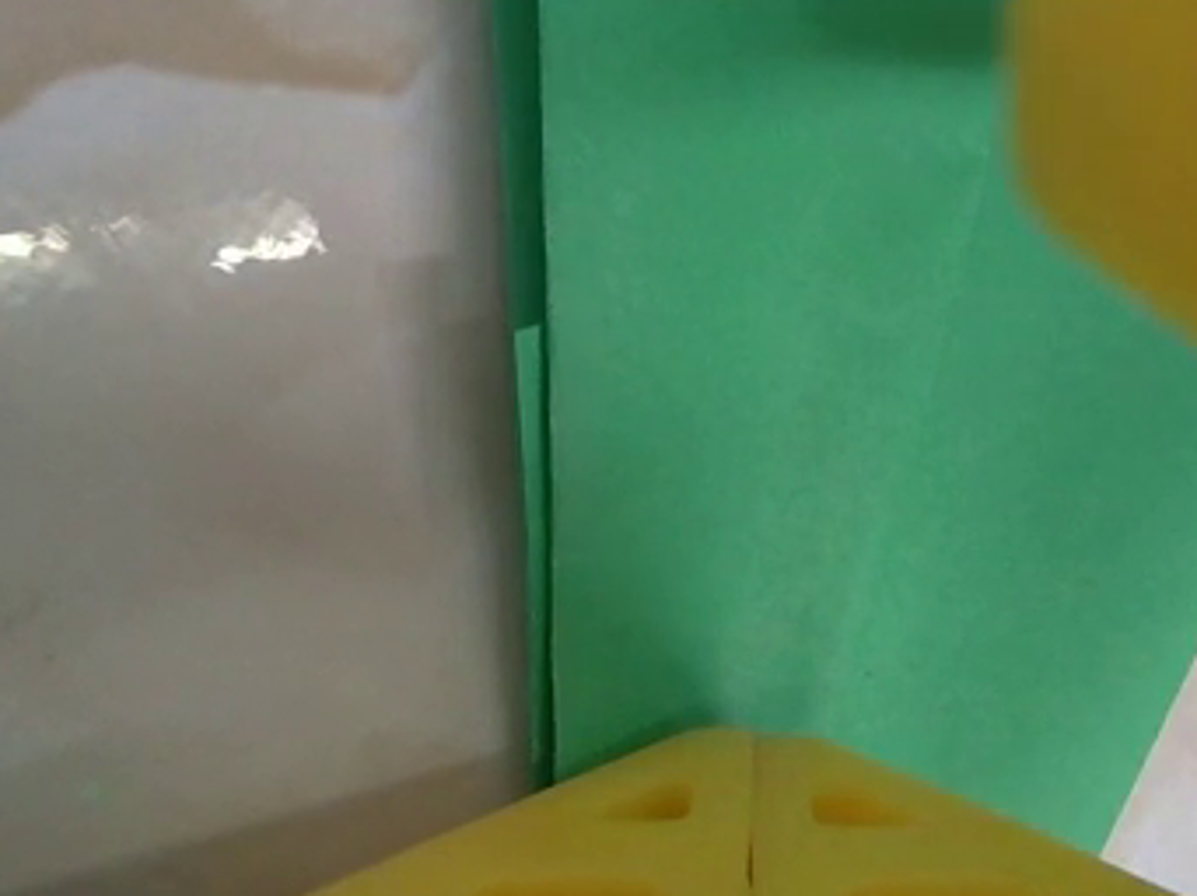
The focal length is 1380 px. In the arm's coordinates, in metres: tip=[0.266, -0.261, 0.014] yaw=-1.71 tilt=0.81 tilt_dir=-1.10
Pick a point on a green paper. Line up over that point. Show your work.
Green paper: pixel (838, 257)
Spot straight below the gripper: (733, 794)
Gap right in the image ≈ 0.009 m
Gap up in the image ≈ 0.038 m
Image right, in the arm's axes = (cos(yaw), sin(yaw)) = (cos(-1.71), sin(-1.71)) = (-0.139, -0.990)
Image up, in the arm's axes = (-sin(yaw), cos(yaw)) = (0.990, -0.139)
Move = gap right × image right + gap up × image up = 0.009 × (-0.139, -0.990) + 0.038 × (0.990, -0.139) = (0.036, -0.014) m
New position = tip + move = (0.266, -0.261) + (0.036, -0.014) = (0.302, -0.275) m
Distance to move = √(0.036² + (-0.014)²) = 0.039 m
Lined up already (within 0.02 m)? 0.039 ≥ 0.02, so no
